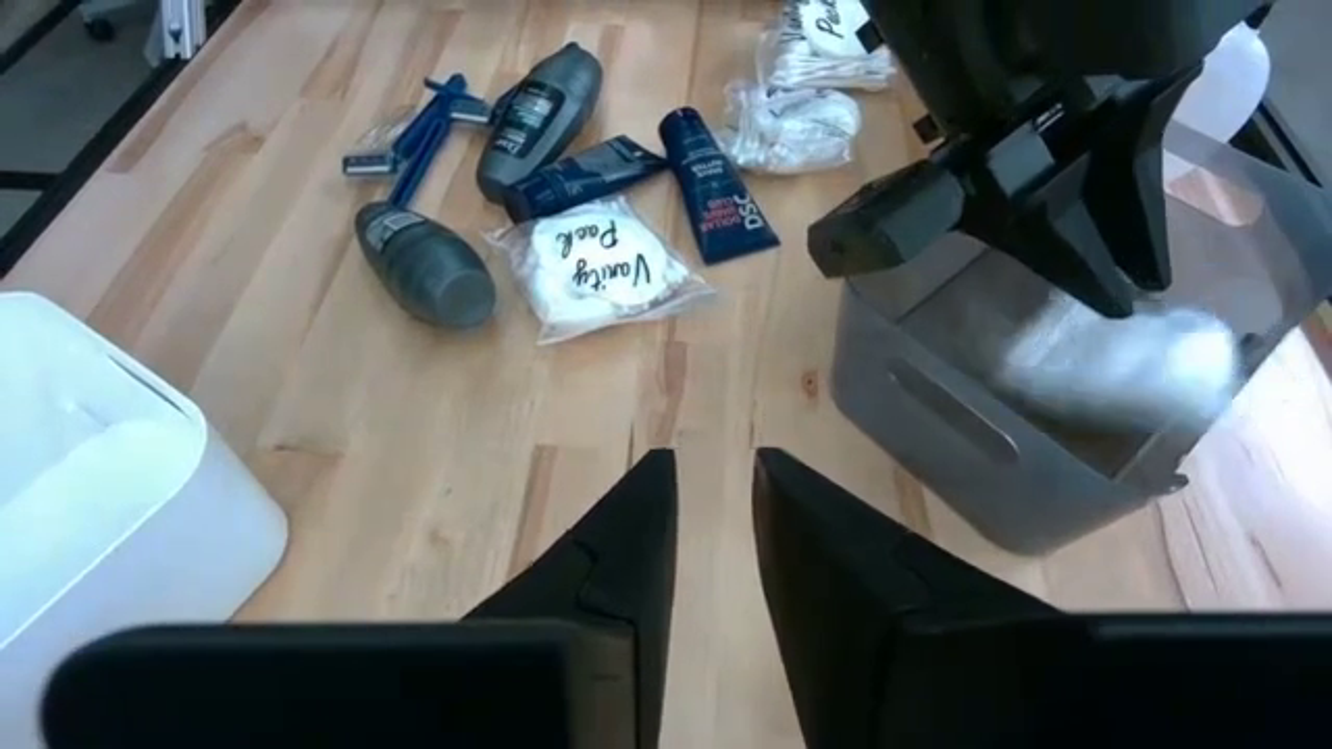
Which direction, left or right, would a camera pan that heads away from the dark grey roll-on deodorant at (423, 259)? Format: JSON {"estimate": "right"}
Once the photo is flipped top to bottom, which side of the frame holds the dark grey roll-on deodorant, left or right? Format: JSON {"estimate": "left"}
